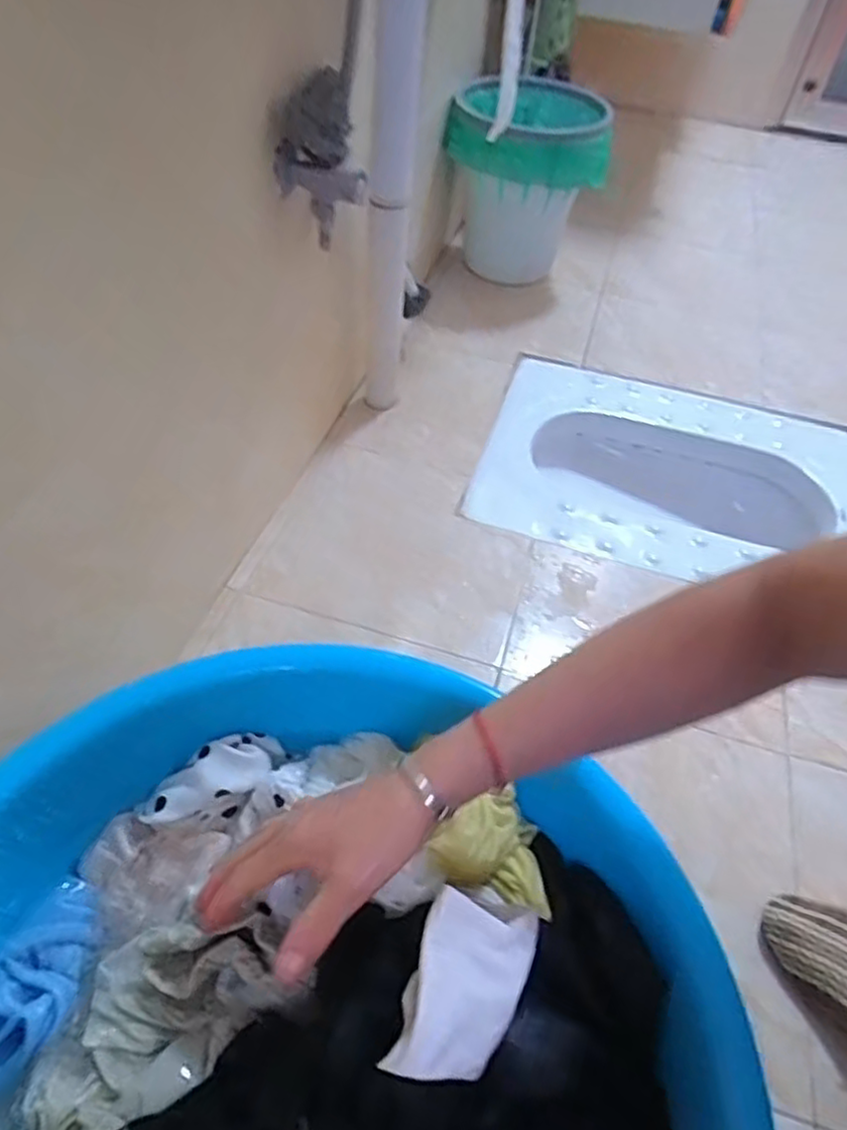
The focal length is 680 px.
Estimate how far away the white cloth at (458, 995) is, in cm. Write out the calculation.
Edges: (480, 902), (420, 1081)
Real size ≈ 10.0 cm
Size in the image = sqrt((480 - 420)^2 + (1081 - 902)^2) = 189 px
Distance from the camera = focal length * real size / size in the image = 680 * 10.0 / 189 = 36.0 cm
